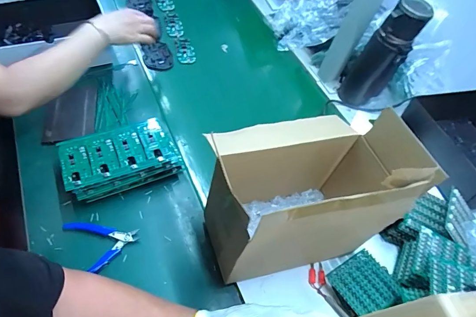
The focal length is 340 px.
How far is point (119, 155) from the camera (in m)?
0.586
